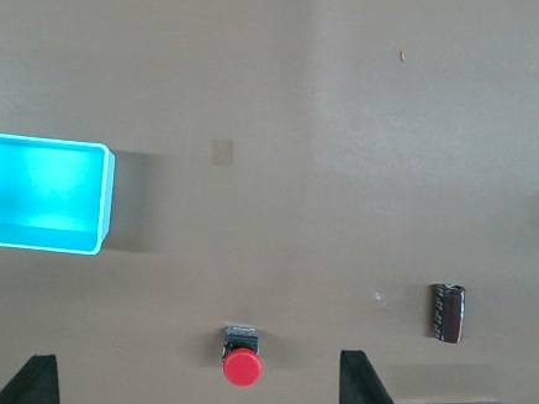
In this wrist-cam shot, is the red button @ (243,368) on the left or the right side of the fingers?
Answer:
Easy: right.
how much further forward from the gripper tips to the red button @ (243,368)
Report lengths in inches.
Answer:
Estimated 11.9 inches.
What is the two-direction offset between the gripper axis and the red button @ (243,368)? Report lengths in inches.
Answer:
Go 0.8 inches right and 5.9 inches down.
